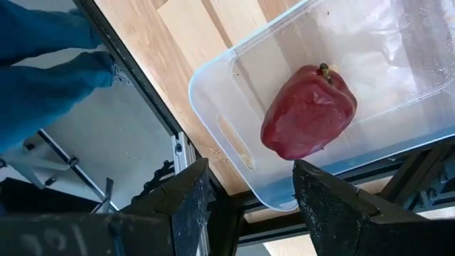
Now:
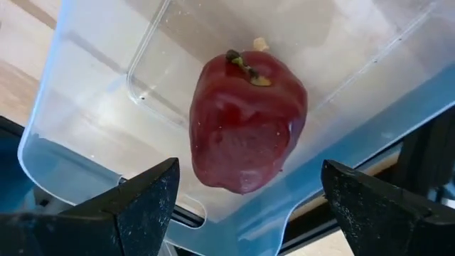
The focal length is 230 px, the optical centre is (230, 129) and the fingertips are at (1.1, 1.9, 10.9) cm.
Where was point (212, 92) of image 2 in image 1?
[309, 81]
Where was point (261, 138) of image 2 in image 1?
[327, 117]
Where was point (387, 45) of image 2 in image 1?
[410, 100]
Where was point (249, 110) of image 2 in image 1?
[329, 98]
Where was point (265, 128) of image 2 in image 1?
[334, 111]
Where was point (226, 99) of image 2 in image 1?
[318, 87]
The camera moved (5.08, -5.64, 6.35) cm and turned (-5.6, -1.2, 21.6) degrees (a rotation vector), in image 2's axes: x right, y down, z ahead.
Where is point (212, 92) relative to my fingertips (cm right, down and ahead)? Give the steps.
In image 1: (309, 81)
Lens distortion: small
Corrected for the turn = (309, 81) rotated by (5.6, 1.2, -21.6) degrees = (288, 29)
Parallax in x = 288 - 212 = 76 px
Pixels from centre = 288 - 230 = 58 px
Depth = (focal length × move right - pixels from centre × move ahead) / parallax = (230 × 5.08 - 58 × 6.35) / 76 = (1168.4 - 368.3) / 76 = 800.1 / 76 = 10.5 cm
Right of the camera = (x - centre x) × depth / focal length = (212 - 230) × 10.5 / 230 = -0.8 cm
Down from the camera = (y - centre y) × depth / focal length = (92 - 129) × 10.5 / 230 = -1.7 cm
From the fingertips = (right, down, depth) - fingertips = (-0.8, -1.7, 10.5) - (1.1, 1.9, 10.9) = (-1.9, -3.6, -0.4) cm
Is that point where the fingertips would close? no
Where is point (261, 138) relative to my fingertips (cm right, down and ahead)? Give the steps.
In image 1: (327, 117)
Lens distortion: small
Corrected for the turn = (327, 117) rotated by (5.6, 1.2, -21.6) degrees = (319, 58)
Parallax in y = 58 - 138 = -80 px
Pixels from centre = 58 - 129 = -71 px
Depth = (focal length × move down - pixels from centre × move ahead) / parallax = (230 × (-5.64) - (-71) × 6.35) / (-80) = (-1297.2 - (-450.85)) / (-80) = -846.35 / (-80) = 10.6 cm
Right of the camera = (x - centre x) × depth / focal length = (261 - 230) × 10.6 / 230 = 1.4 cm
Down from the camera = (y - centre y) × depth / focal length = (138 - 129) × 10.6 / 230 = 0.4 cm
From the fingertips = (right, down, depth) - fingertips = (1.4, 0.4, 10.6) - (1.1, 1.9, 10.9) = (0.3, -1.5, -0.3) cm
Is that point where the fingertips would close? maybe
